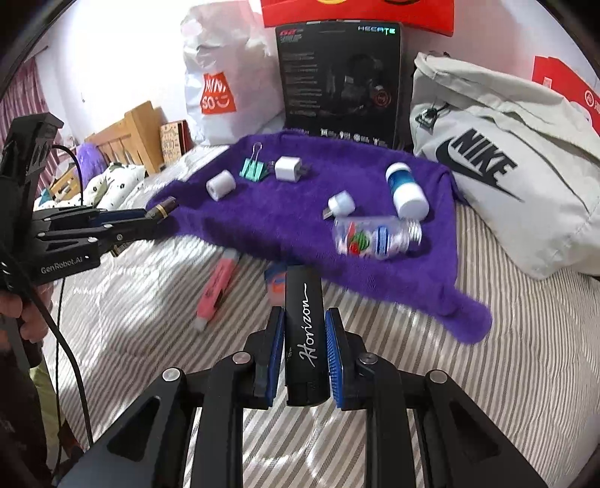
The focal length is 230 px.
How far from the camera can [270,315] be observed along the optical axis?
0.109 metres

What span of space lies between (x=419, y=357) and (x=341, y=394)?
0.386ft

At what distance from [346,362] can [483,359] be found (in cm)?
15.4

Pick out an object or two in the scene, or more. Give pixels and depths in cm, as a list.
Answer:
- black case (305, 338): 10.7 cm

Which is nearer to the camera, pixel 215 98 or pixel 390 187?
pixel 390 187

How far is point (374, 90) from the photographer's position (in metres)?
0.278

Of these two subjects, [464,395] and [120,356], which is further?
[120,356]

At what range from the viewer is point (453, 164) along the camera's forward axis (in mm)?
234

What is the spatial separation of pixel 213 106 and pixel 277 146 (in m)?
0.154

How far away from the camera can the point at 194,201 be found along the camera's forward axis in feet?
0.925

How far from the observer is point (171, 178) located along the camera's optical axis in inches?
14.77

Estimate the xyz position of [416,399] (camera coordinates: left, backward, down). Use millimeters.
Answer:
(-39, -62, 50)

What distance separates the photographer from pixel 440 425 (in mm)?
43

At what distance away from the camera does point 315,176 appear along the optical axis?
0.302 m

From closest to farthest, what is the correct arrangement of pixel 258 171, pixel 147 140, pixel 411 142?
pixel 258 171, pixel 411 142, pixel 147 140

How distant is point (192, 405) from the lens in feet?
0.203

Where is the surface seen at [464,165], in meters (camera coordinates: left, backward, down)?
(-0.196, -0.218, -0.110)

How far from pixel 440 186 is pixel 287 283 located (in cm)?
22.5
